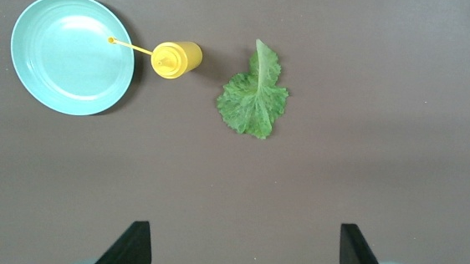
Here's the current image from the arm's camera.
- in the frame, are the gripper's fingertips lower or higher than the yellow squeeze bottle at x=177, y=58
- lower
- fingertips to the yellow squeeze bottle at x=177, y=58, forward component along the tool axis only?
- 26.8 centimetres
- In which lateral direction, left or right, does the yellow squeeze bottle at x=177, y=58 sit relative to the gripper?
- left
